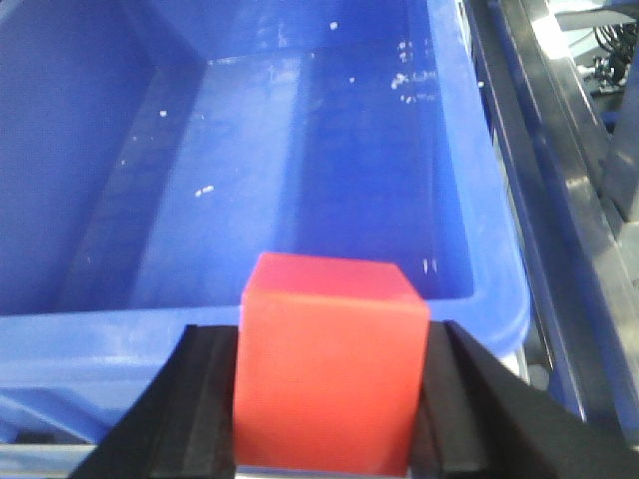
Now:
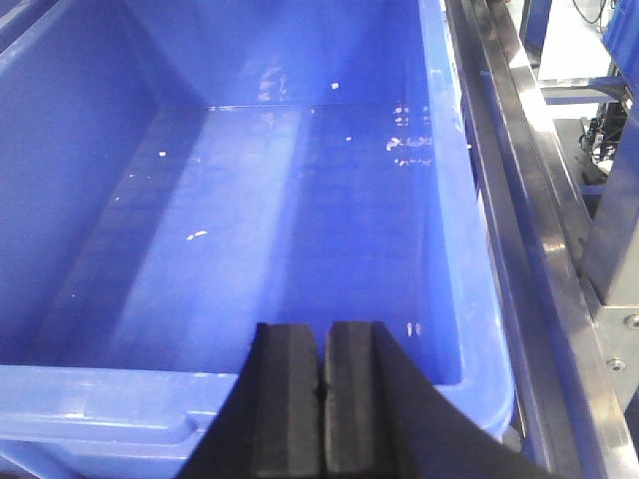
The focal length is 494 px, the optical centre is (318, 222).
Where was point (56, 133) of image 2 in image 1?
[52, 97]
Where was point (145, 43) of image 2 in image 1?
out of view
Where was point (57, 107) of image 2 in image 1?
[50, 70]
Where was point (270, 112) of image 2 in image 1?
[269, 60]
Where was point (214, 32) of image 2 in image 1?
out of view
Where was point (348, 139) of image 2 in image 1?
[352, 80]
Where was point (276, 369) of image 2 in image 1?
on the gripper
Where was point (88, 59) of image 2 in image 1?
[76, 19]
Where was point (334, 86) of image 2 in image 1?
[333, 26]
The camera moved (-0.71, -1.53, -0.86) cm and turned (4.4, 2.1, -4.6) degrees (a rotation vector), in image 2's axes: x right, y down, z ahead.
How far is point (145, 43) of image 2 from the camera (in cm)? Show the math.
In image 1: out of view, so can't triangulate
Depth by eye ≈ 57.7 cm
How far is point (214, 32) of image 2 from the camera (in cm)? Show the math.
In image 1: out of view, so can't triangulate
Depth by eye ≈ 56.5 cm
